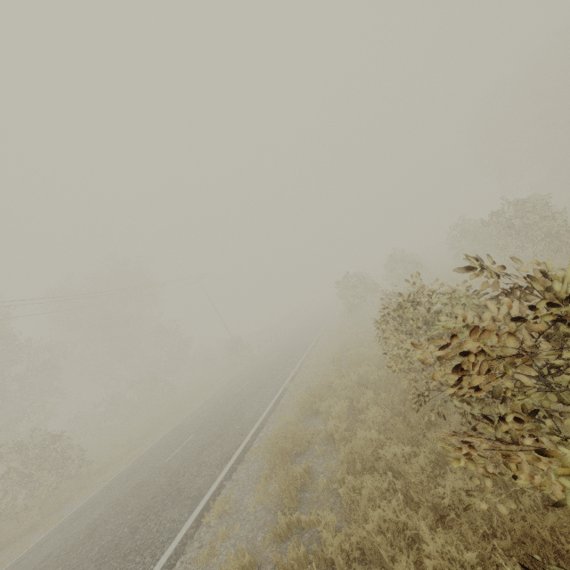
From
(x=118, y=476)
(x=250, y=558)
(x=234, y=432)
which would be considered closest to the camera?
(x=250, y=558)

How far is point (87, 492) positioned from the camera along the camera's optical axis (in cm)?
1216

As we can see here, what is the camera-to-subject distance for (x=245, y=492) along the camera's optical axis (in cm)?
671

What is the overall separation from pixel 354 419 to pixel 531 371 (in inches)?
252

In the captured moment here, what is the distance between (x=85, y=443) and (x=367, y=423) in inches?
1119

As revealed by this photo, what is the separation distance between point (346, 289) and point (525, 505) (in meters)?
18.4

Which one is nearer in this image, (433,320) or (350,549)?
(350,549)

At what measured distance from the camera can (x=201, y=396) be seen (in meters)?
21.6

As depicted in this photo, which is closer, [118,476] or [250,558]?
[250,558]

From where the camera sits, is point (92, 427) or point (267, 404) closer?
point (267, 404)

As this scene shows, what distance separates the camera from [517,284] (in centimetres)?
307

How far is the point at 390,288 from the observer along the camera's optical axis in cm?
2911

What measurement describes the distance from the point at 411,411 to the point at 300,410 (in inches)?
175

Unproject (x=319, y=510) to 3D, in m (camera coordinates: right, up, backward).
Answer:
(0.62, -4.06, -5.12)

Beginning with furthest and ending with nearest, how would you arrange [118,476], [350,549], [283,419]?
[118,476]
[283,419]
[350,549]

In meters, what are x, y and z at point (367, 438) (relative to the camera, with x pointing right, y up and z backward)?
(1.80, -3.35, -6.21)

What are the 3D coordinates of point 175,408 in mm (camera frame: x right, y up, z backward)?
(-7870, -8825, -20391)

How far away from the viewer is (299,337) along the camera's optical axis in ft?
85.1

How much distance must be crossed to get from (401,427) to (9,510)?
59.4 feet

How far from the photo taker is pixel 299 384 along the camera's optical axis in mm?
12836

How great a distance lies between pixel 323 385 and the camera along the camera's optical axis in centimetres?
1055

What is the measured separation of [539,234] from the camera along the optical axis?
41.1ft
